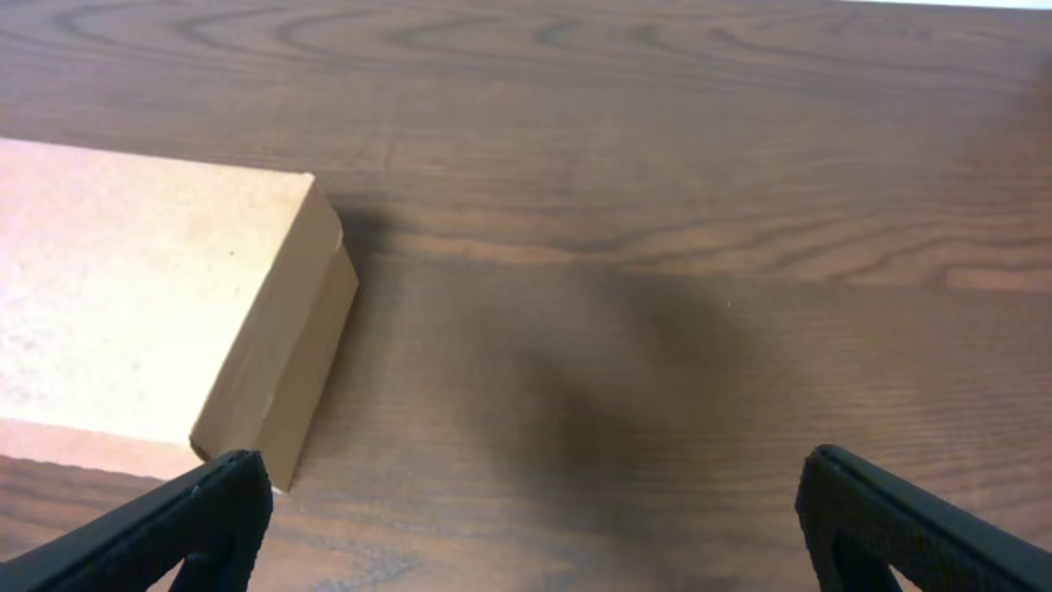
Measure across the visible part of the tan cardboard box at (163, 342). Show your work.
True size ≈ 14.5 cm
Endpoints: (148, 475), (185, 161)
Size in pixels = √((185 − 148)² + (475 − 161)²) = 316 px
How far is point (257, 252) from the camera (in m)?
0.231
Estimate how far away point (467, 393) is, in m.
0.308
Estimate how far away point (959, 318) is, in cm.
34.5
